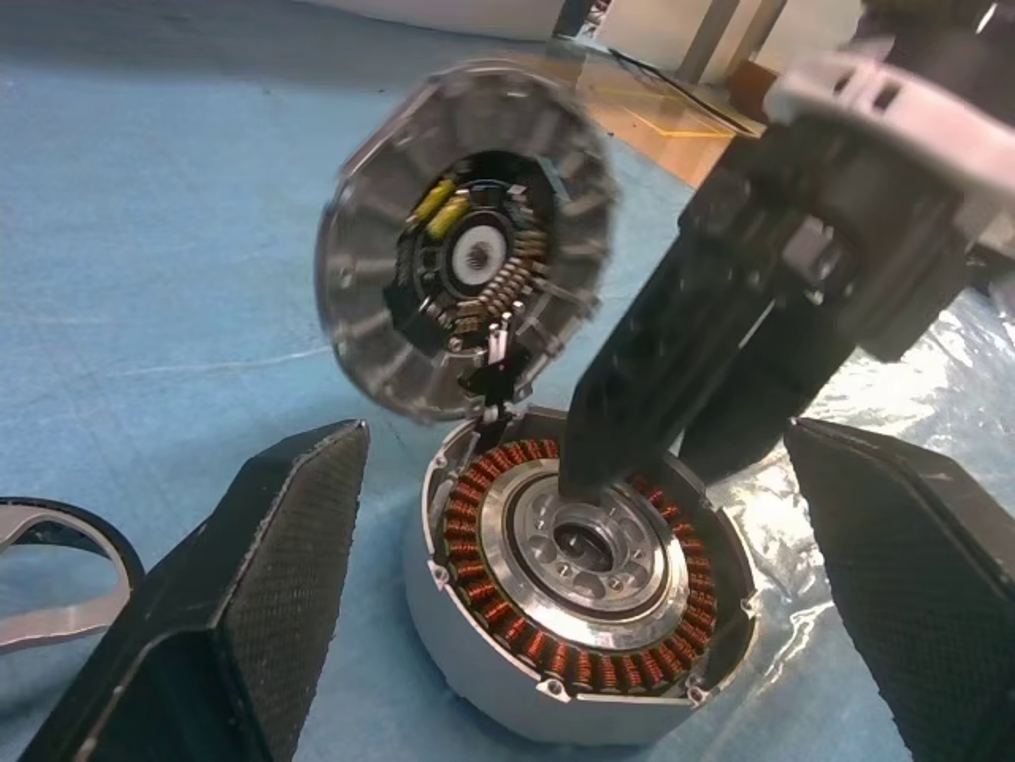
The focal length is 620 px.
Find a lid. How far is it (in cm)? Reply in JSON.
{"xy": [459, 262], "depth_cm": 15.9}
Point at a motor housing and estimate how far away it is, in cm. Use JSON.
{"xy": [476, 627], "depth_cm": 13.3}
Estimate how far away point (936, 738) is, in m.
0.067
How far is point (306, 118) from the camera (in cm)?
38.6
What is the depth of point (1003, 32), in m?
0.131
